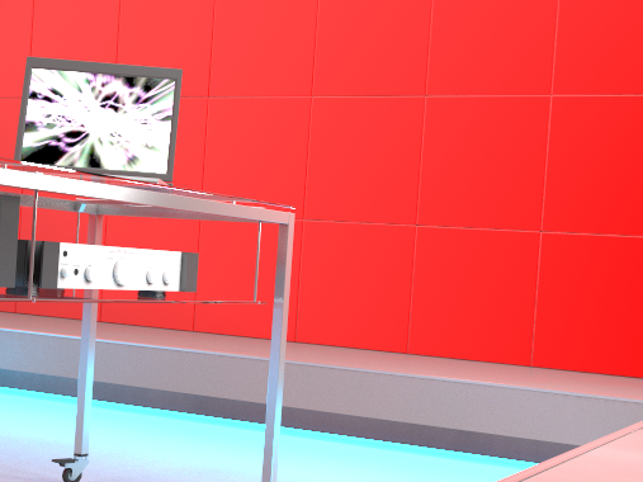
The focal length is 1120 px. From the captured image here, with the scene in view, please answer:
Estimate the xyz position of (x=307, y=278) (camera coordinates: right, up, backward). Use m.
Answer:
(-0.06, -0.15, -4.56)

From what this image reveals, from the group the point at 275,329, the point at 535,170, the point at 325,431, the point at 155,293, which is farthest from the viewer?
the point at 535,170

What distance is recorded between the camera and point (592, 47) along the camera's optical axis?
4.06 m

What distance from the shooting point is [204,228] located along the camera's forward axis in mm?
4814

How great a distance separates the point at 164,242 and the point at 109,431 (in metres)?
1.49

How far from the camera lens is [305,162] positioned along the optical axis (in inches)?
181

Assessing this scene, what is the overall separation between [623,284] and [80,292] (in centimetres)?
233

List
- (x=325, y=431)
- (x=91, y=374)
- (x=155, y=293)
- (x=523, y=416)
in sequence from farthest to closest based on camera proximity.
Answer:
(x=325, y=431), (x=523, y=416), (x=91, y=374), (x=155, y=293)

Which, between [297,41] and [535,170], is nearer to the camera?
[535,170]

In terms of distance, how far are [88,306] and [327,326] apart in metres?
1.91

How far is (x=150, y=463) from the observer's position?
119 inches

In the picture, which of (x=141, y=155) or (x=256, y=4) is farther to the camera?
(x=256, y=4)

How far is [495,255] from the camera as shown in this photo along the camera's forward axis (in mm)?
4191

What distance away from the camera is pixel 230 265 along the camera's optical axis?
4.74 metres

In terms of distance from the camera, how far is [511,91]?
13.8 feet

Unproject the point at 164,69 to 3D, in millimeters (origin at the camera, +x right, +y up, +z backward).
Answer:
(-344, 376, -2513)

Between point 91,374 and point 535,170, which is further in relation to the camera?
point 535,170

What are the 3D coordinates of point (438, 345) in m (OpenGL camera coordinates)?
(0.45, -0.40, -4.28)

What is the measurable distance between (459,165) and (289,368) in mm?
1127

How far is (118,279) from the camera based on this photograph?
2.00 m

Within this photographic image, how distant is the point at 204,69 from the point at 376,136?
874 mm

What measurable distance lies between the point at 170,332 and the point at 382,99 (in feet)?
4.22

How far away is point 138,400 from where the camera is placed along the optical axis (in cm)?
419
